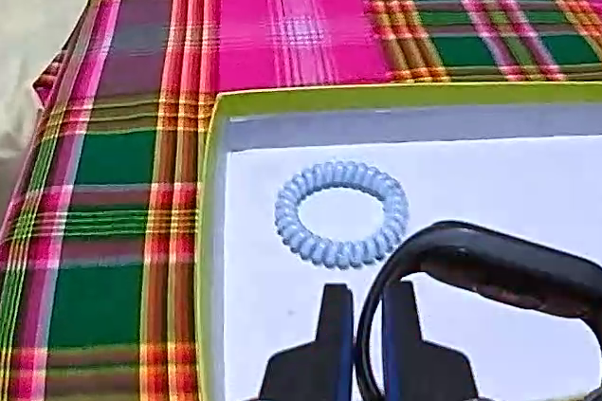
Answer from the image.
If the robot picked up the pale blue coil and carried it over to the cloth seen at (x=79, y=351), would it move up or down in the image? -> down
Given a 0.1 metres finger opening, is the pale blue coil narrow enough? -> yes
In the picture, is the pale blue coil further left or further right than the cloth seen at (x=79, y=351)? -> right
